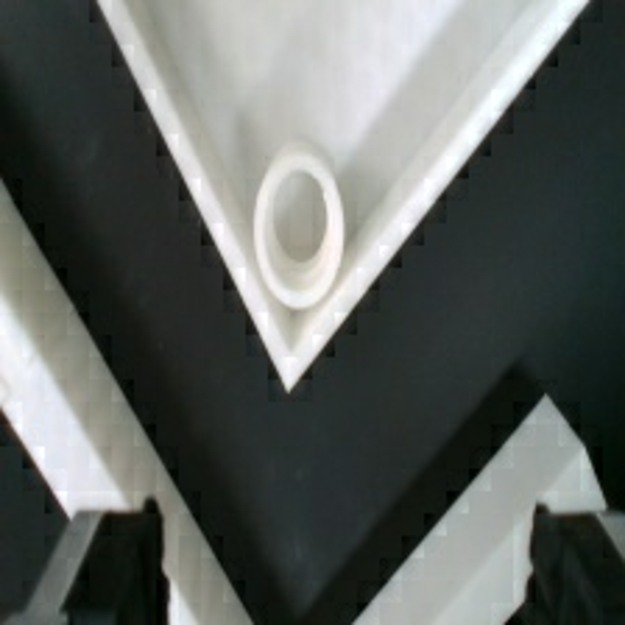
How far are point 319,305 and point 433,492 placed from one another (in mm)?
88

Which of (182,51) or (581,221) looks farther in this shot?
(581,221)

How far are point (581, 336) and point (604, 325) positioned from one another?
0.035 ft

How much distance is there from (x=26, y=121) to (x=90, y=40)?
32 millimetres

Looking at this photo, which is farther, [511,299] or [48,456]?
[511,299]

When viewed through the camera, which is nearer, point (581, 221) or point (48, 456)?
point (48, 456)

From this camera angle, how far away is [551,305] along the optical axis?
0.634ft

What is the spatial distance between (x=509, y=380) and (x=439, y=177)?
83 mm

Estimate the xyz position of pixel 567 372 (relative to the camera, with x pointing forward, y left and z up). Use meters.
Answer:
(0.199, -0.113, -0.016)

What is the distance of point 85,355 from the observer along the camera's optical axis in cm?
17.7

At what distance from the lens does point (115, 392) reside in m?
0.186

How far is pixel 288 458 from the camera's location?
200 mm

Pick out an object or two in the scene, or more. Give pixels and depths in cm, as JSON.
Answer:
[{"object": "round raised socket", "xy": [299, 224], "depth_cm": 17.7}]

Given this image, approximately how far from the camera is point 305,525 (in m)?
0.206

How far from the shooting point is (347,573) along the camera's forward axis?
211 millimetres

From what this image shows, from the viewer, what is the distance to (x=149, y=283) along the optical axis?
0.183 metres

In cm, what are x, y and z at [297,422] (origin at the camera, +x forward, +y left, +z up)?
(19.7, 0.9, -2.9)

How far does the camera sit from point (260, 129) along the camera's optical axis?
17.3cm
